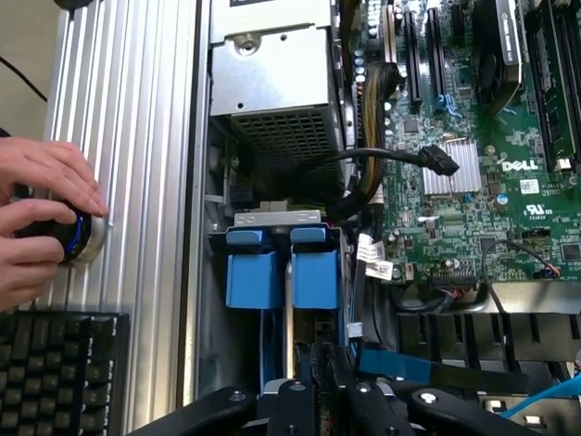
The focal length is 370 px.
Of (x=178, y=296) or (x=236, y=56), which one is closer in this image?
(x=236, y=56)

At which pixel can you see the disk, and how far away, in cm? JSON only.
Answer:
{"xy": [256, 280], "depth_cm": 17.9}

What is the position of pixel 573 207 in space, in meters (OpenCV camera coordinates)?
(0.222, -0.008, 0.282)

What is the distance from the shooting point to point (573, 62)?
0.296 meters

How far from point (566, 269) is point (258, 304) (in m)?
0.247

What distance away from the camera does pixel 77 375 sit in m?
0.321

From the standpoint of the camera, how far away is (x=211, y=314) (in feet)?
0.623

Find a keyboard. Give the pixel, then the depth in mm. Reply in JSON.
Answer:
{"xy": [61, 365], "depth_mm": 325}

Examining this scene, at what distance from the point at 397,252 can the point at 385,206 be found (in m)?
0.040

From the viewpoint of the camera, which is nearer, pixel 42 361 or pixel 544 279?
pixel 544 279

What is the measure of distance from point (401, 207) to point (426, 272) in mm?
57

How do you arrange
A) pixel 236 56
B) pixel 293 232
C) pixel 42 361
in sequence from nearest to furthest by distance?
pixel 293 232, pixel 236 56, pixel 42 361

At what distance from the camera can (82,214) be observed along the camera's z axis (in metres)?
0.364

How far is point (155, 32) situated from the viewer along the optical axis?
42.9 centimetres

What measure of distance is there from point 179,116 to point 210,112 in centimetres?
22.9

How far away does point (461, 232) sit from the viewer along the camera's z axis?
0.966ft

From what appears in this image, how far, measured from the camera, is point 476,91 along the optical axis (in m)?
0.316

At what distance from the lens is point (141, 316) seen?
359mm

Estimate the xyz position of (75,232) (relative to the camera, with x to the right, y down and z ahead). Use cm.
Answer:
(-21.2, 1.4, 35.8)
